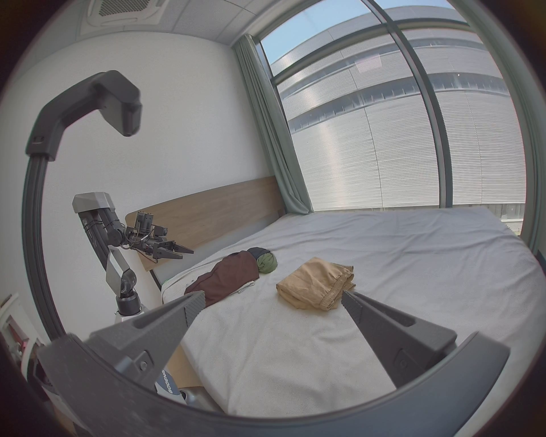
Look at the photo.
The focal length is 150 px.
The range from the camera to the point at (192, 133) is 105.3 centimeters.
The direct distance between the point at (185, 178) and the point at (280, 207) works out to 105.2 centimeters.
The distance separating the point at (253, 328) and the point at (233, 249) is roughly 71.2 centimeters.
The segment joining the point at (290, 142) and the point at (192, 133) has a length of 94.2 centimeters.
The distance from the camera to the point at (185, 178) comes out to 102.7 centimeters.
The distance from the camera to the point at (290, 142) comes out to 141.2 centimeters.
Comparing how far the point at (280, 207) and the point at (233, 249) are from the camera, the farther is the point at (280, 207).
